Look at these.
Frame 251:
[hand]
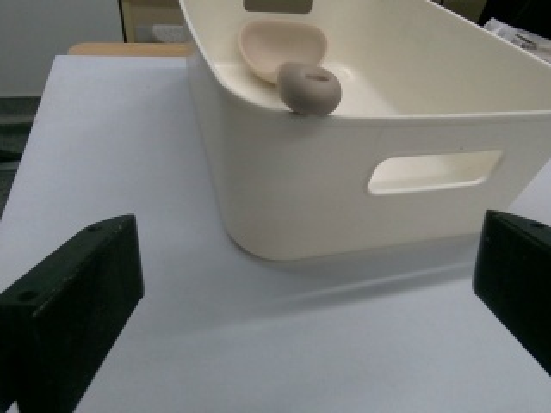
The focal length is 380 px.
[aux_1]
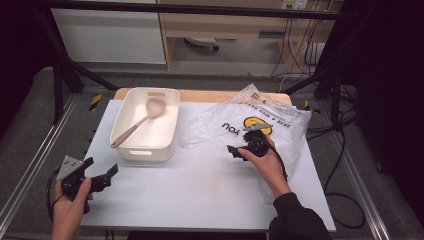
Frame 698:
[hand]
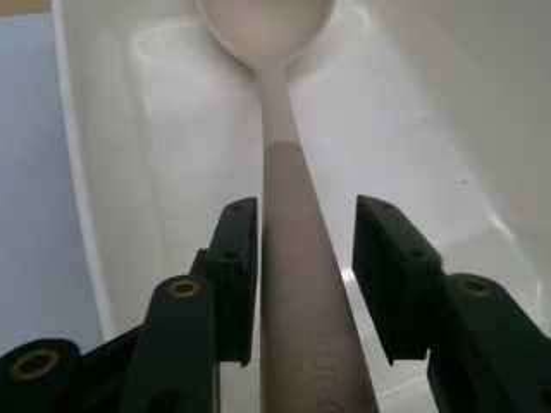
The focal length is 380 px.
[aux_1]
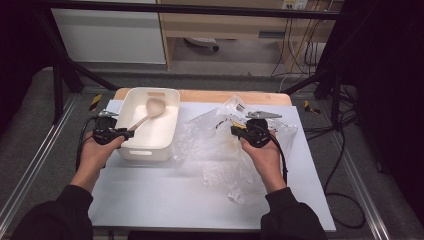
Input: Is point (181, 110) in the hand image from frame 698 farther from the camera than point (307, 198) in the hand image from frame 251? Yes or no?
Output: Yes
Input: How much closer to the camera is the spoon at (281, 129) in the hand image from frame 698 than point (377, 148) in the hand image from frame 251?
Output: 21 millimeters
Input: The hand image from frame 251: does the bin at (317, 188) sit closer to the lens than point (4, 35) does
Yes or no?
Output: Yes
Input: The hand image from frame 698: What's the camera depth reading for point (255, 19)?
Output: 236 millimeters
